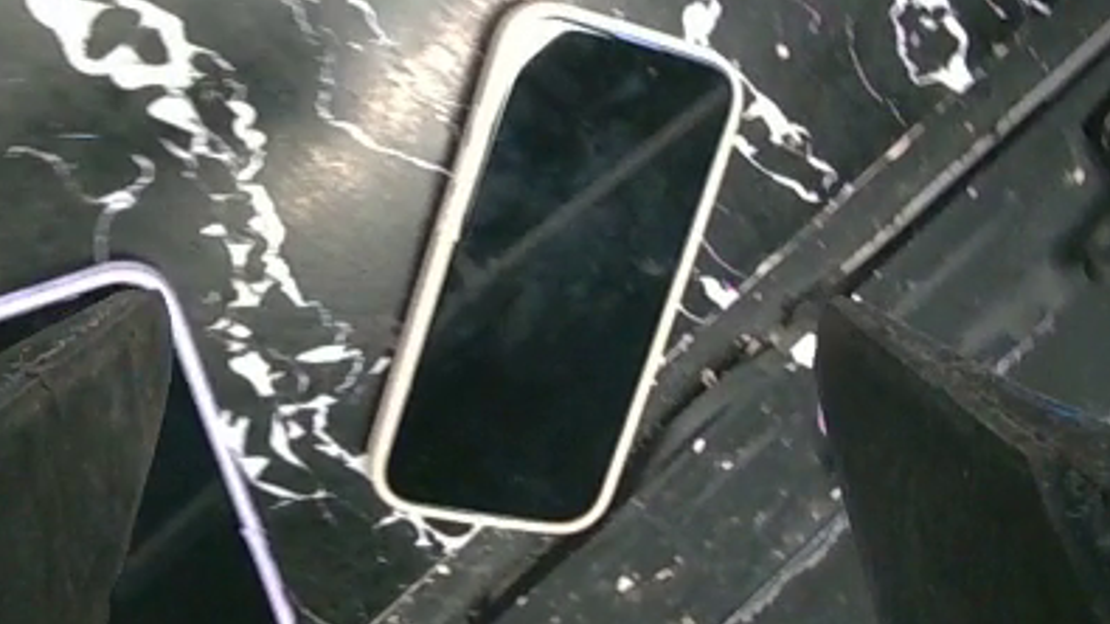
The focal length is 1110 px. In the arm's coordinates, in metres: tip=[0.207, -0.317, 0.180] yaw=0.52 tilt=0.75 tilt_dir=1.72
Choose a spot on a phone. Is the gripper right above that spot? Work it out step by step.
Phone: pixel (602, 122)
Spot straight below the gripper: (306, 153)
Error right in the image ≈ 0.081 m
Error up in the image ≈ 0.007 m
Image right, in the arm's axes = (cos(yaw), sin(yaw)) = (cos(0.52), sin(0.52)) = (0.868, 0.497)
Image up, in the arm's axes = (-sin(yaw), cos(yaw)) = (-0.497, 0.868)
Move = error right · image right + error up · image up = 0.081 · (0.868, 0.497) + 0.007 · (-0.497, 0.868) = (0.067, 0.046) m
New position = tip + move = (0.207, -0.317) + (0.067, 0.046) = (0.274, -0.271) m
Length of the move = √(0.067² + 0.046²) = 0.081 m
Lined up (within 0.02 m)? 0.081 ≥ 0.02, so no
